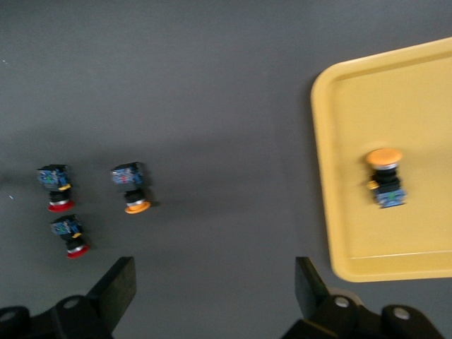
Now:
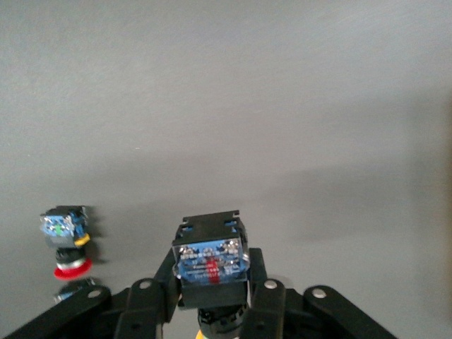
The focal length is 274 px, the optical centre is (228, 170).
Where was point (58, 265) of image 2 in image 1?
[51, 202]
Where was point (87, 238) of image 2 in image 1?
[69, 186]
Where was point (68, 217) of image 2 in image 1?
[54, 172]
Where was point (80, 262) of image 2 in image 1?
[66, 201]
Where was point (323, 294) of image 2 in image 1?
on the gripper
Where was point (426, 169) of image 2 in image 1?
[289, 146]
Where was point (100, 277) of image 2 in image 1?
[81, 214]
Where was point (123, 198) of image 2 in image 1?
[90, 161]
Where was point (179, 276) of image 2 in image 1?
moved
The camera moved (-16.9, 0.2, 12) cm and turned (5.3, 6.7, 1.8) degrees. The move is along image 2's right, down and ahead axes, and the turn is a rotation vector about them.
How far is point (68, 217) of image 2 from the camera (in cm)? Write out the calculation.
Same point in image 1: (54, 172)
Lens distortion: small
With the camera's turn undone = (54, 172) rotated by (-5.3, -6.7, -1.8) degrees = (4, 205)
Shift in x = 4 - 68 = -64 px
Pixels from centre = 4 - 228 = -224 px
Depth = (focal length × move right - pixels from centre × move ahead) / shift = (274 × (-16.9) - (-224) × 12) / (-64) = (-4630.6 - (-2688)) / (-64) = -1942.6 / (-64) = 30.4 cm
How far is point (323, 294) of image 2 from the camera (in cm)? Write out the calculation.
Same point in image 1: it moves with the camera, so can't triangulate
Depth by eye ≈ 10.5 cm
